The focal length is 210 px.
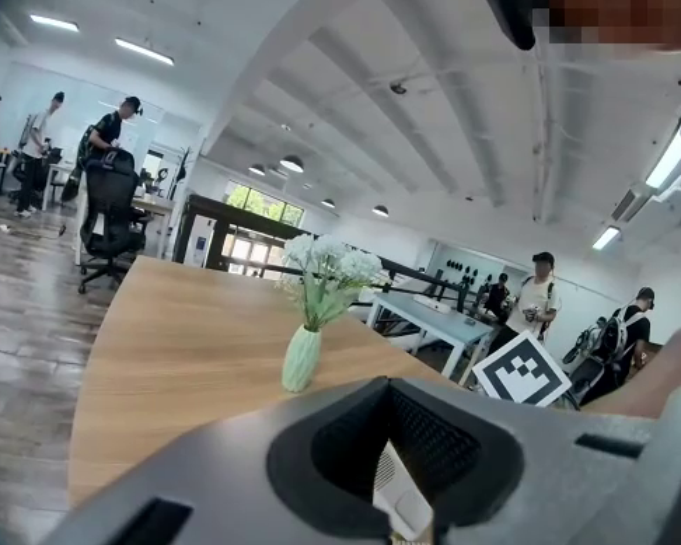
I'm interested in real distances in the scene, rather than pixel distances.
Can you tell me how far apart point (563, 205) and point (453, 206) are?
290.4 centimetres

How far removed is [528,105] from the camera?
1.62 metres

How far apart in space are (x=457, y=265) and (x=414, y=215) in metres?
2.02

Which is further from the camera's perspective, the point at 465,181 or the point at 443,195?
the point at 443,195

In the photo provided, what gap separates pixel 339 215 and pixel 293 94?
365.5 cm

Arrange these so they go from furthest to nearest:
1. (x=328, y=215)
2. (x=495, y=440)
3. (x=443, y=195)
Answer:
(x=328, y=215) → (x=443, y=195) → (x=495, y=440)

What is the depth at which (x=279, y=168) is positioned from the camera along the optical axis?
20.082 feet

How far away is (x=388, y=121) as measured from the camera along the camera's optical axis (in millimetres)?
3646

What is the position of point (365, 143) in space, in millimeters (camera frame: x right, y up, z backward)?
(509, 3201, -4771)

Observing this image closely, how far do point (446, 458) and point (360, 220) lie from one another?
21.556 ft

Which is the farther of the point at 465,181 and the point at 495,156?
the point at 465,181

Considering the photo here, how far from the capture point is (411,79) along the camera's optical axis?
179.4 centimetres

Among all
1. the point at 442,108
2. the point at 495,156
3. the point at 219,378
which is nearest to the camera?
the point at 219,378

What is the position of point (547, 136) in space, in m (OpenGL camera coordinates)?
(2.525, 1.799, -1.618)

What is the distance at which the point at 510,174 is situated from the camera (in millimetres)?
3228

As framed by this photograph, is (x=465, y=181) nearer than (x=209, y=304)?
No

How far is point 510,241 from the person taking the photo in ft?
13.84

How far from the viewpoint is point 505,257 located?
4.29 meters

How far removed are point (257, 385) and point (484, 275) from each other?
598.4 cm

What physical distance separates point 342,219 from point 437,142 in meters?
3.57

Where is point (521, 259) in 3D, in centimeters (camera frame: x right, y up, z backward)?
(437.9, 32.7, -399.4)

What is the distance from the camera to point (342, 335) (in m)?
0.68

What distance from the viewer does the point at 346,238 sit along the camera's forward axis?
6.41 metres
